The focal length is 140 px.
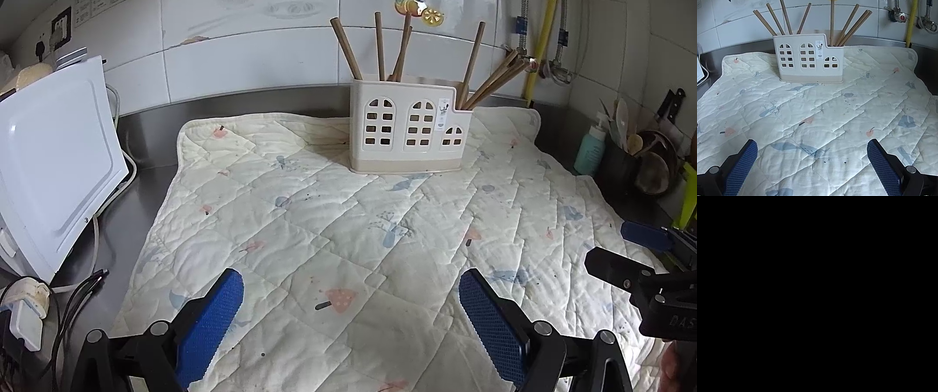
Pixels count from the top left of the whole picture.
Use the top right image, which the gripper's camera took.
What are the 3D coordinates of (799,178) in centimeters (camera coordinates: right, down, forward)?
(-2.6, 11.8, 18.3)

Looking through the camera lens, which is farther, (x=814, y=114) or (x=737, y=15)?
(x=737, y=15)

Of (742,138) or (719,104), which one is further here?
(719,104)

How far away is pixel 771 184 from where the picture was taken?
0.565 ft

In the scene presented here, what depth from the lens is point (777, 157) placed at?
21.1 centimetres

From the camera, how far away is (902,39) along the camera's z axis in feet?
1.381

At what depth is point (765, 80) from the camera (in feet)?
1.413

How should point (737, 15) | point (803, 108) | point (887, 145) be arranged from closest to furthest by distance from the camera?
point (887, 145), point (803, 108), point (737, 15)

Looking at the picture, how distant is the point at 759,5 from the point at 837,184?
1.863 feet

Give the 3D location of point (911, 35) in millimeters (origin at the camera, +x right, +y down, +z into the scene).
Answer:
(352, -233, 399)

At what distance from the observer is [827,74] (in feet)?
1.278

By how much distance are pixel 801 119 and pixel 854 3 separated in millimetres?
401

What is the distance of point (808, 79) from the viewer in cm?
40.4

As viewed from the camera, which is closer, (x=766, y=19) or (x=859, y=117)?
(x=859, y=117)

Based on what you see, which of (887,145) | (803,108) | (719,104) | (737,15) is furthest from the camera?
(737,15)

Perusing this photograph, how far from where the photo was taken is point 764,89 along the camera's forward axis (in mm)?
387

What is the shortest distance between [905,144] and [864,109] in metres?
0.119

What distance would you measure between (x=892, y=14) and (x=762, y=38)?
0.480 meters

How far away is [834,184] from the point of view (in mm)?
172

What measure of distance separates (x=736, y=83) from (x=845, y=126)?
1.267 ft

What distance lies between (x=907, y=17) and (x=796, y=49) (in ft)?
1.358

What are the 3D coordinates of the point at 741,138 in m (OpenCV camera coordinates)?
(-0.151, 0.079, 0.244)

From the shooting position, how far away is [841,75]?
15.58 inches
